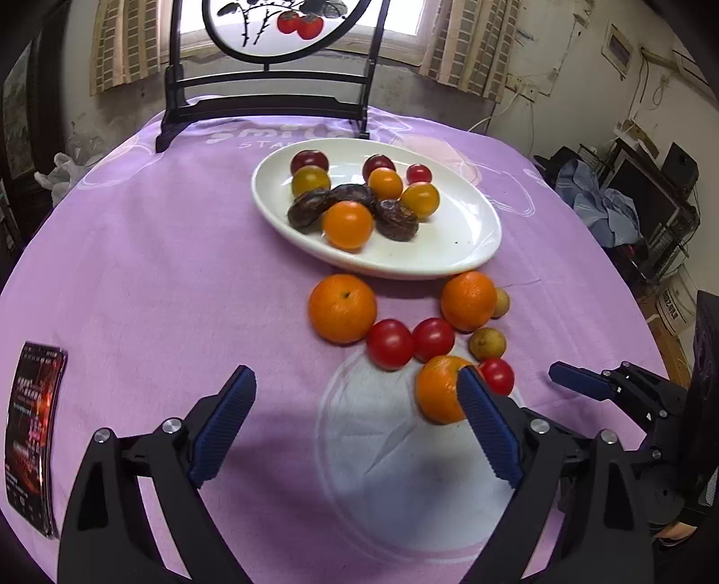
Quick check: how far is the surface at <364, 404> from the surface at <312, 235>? about 0.139 metres
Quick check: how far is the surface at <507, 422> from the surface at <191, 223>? about 0.276 metres
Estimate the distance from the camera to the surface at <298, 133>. about 0.376 metres
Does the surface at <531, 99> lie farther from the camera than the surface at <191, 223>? yes
